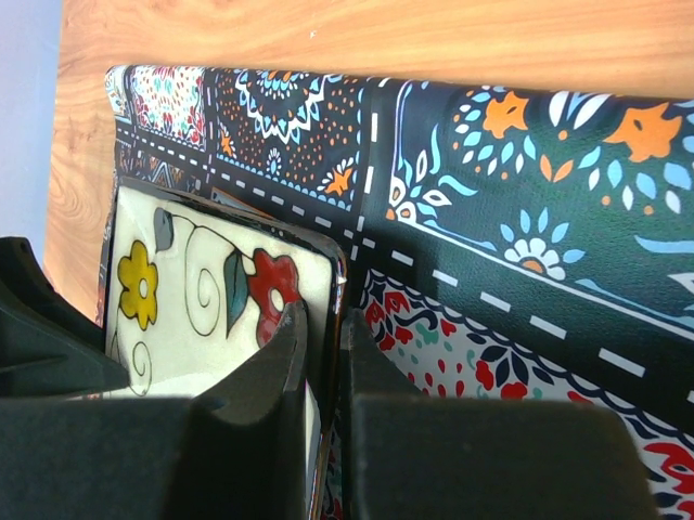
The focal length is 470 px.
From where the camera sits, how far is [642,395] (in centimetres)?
9.1

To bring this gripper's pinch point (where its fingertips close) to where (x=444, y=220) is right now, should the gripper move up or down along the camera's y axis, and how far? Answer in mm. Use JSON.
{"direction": "up", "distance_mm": 30}

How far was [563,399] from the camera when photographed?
105mm

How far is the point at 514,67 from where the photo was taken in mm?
116

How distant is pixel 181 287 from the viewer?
8.45 inches

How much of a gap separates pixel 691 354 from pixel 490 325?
0.04m

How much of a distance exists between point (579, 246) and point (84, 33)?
1.691ft

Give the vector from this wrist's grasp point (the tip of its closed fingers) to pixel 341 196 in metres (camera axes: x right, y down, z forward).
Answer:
(0.003, -0.041, 0.013)

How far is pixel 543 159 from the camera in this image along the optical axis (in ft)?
0.34

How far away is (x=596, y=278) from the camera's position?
97mm

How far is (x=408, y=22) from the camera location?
14.2cm

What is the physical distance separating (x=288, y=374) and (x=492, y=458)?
2.50 inches

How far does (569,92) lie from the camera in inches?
3.98

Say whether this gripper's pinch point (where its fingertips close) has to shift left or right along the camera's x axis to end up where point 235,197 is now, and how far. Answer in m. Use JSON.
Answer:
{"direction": "left", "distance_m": 0.048}

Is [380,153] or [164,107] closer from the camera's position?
[380,153]

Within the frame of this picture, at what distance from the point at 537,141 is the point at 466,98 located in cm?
2.4

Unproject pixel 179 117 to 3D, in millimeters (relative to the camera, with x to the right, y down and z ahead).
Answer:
(-96, -82, 266)

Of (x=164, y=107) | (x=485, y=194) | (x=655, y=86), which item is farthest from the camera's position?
(x=164, y=107)

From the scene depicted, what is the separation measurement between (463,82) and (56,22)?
0.63 meters

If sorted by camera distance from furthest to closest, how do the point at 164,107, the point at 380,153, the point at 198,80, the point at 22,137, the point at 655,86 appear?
the point at 22,137 > the point at 164,107 > the point at 198,80 > the point at 380,153 > the point at 655,86

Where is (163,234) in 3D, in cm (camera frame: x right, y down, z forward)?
(-8.8, -1.2, 22.4)

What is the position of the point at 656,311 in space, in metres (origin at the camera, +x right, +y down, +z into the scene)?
(0.059, 0.010, 0.088)

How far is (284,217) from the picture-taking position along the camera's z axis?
189 millimetres

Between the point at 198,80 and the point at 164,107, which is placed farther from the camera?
the point at 164,107

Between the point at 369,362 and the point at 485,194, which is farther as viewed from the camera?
the point at 485,194

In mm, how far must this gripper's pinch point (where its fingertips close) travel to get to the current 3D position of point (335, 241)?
26

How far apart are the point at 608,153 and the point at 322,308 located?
0.276ft
